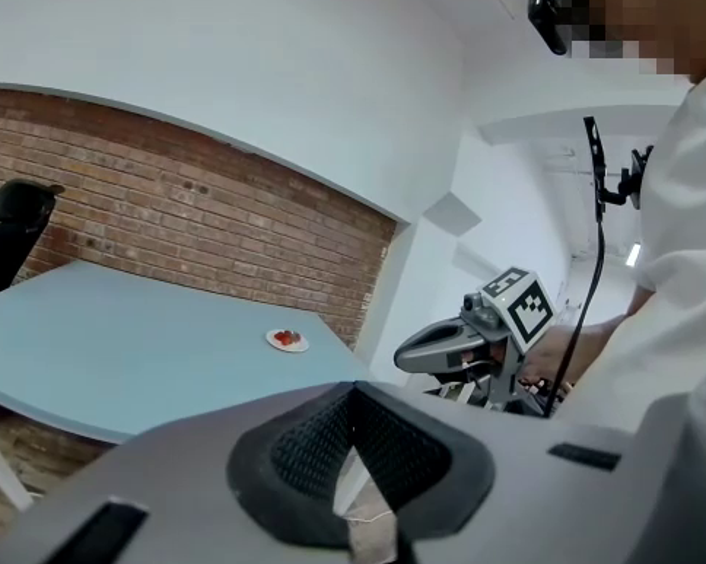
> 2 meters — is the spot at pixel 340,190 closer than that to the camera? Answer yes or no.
yes
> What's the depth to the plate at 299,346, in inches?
28.8 inches
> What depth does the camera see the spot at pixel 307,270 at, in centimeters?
113.6 centimeters
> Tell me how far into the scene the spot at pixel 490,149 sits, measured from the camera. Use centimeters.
115.9 centimeters
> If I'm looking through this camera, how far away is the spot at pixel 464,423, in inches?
2.6 inches
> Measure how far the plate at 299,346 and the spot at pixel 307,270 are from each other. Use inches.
19.6 inches
